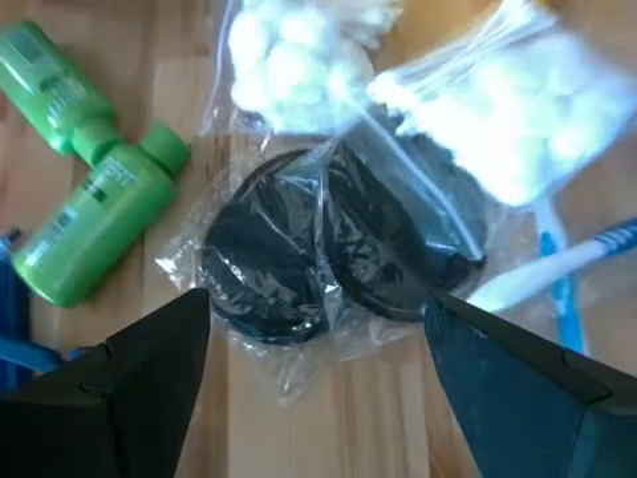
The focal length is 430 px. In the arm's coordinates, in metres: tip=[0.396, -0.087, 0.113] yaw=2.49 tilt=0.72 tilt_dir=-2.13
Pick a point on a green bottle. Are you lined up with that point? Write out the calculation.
Green bottle: at (65, 259)
Where the gripper would land, going straight down: (319, 357)
Offset right in the image ≈ -0.116 m
Offset up in the image ≈ 0.042 m
Image right, in the arm's axes = (cos(yaw), sin(yaw)) = (cos(2.49), sin(2.49)) = (-0.795, 0.606)
Image up, in the arm's axes = (-sin(yaw), cos(yaw)) = (-0.606, -0.795)
Move = offset right × image right + offset up × image up = -0.116 × (-0.795, 0.606) + 0.042 × (-0.606, -0.795) = (0.067, -0.104) m
Goal = tip + move = (0.396, -0.087) + (0.067, -0.104) = (0.463, -0.191) m
Distance to move = √(0.067² + (-0.104)²) = 0.124 m
Lined up (within 0.02 m)? 0.124 ≥ 0.02, so no
